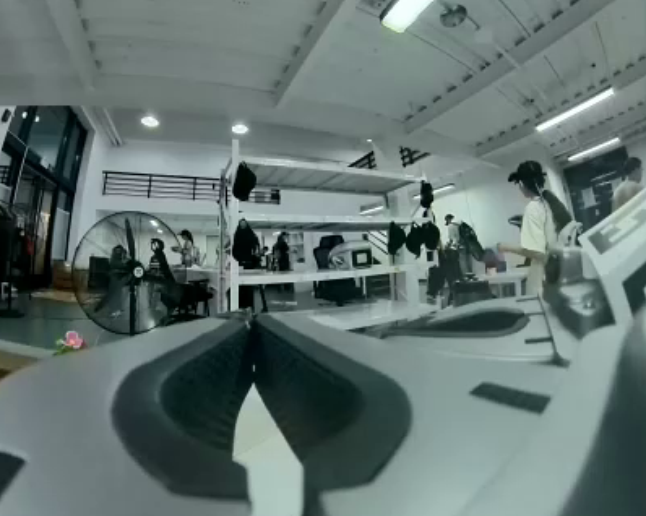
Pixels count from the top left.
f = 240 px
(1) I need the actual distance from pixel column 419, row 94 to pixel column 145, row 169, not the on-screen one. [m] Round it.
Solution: Approximately 7.1 m
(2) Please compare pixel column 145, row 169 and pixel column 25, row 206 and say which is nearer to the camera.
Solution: Pixel column 25, row 206
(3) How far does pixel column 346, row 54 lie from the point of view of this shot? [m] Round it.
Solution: Approximately 1.8 m
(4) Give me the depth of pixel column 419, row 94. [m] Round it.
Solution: Approximately 2.5 m
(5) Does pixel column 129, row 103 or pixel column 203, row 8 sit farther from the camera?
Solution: Pixel column 129, row 103
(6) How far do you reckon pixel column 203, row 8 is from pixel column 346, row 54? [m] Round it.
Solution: Approximately 1.3 m
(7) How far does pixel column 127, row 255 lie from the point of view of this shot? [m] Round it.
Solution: Approximately 1.2 m
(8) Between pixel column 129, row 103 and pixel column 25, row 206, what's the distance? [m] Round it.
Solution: Approximately 3.6 m
